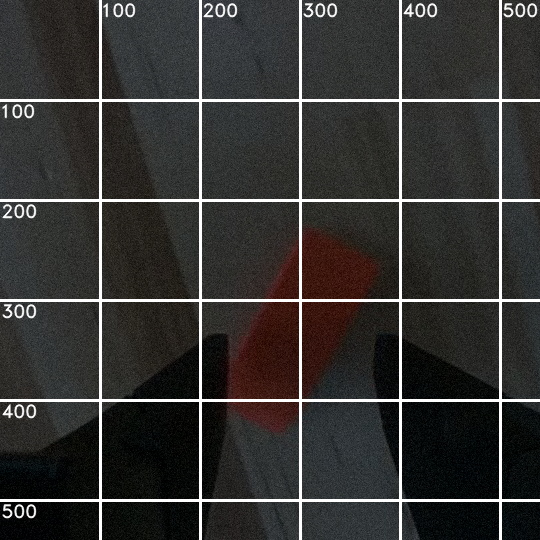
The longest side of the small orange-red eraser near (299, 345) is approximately 5.0 cm.
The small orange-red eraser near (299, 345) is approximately 2.1 cm in width.
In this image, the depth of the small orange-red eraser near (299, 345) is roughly 11.9 cm.
